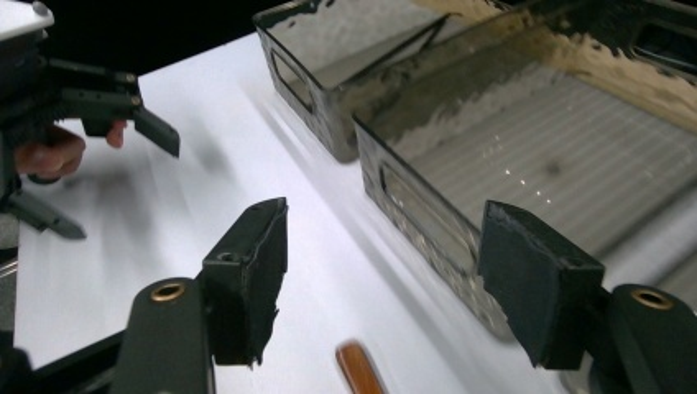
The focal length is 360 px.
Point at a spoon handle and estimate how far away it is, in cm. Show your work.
Location: (359, 368)
Opposite edges: (346, 376), (370, 365)
Apparent span = sqrt((370 - 346)^2 + (376 - 365)^2) = 26 px
Actual span ≈ 1.4 cm
Distance from the camera = focal length * actual span / apparent span = 360 * 1.4 / 26 = 19.4 cm
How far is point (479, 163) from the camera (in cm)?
28.7
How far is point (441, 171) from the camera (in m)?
0.285
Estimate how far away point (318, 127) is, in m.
0.310
